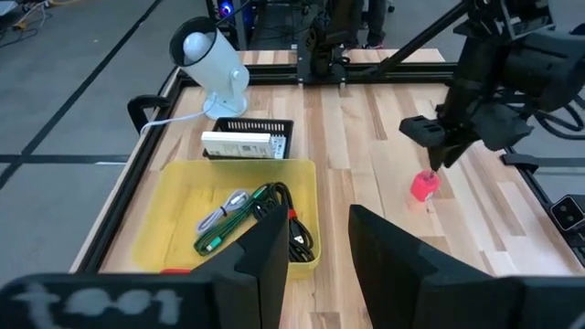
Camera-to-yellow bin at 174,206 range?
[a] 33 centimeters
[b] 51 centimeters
b
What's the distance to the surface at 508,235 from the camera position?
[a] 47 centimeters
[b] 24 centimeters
a
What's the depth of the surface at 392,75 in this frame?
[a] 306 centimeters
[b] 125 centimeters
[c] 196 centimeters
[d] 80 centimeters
d
